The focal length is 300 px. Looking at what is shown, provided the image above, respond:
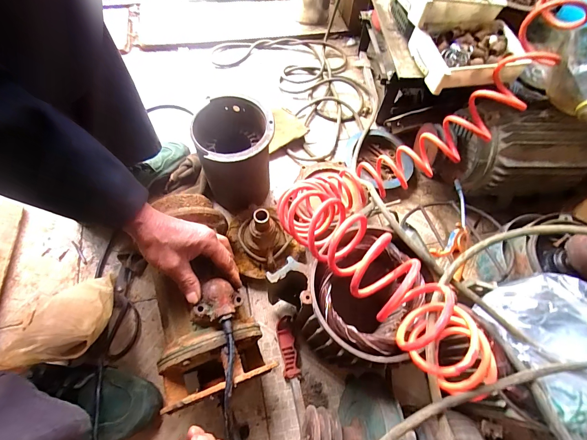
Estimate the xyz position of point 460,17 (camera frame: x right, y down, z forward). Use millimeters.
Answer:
(280, -341, 502)

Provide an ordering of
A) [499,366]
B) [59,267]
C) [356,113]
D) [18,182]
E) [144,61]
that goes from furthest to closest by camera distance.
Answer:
[144,61], [356,113], [59,267], [499,366], [18,182]

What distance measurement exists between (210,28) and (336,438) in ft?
3.460

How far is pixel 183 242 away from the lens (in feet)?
1.225

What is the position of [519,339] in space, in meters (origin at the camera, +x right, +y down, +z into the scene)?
(0.274, 0.145, 0.361)

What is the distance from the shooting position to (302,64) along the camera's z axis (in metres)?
0.806

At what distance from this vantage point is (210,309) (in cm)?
39.2

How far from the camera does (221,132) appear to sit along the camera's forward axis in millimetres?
550

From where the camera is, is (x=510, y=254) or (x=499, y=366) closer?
(x=499, y=366)

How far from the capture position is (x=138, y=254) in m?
0.556

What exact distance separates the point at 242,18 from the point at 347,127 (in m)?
0.489

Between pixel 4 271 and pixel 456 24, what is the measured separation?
901 millimetres

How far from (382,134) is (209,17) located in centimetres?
63.7

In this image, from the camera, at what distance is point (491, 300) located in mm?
393

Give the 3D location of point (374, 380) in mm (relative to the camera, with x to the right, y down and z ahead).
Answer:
(115, 229, 426)

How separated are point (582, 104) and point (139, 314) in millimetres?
772

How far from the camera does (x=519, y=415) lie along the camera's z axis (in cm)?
35.8

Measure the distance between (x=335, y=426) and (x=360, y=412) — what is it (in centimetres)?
4.5

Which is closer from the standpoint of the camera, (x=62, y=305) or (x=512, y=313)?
(x=512, y=313)

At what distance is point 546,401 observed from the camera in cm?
32.3

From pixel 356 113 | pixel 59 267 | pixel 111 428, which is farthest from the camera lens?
pixel 356 113

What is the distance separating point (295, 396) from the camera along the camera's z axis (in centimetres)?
47.6
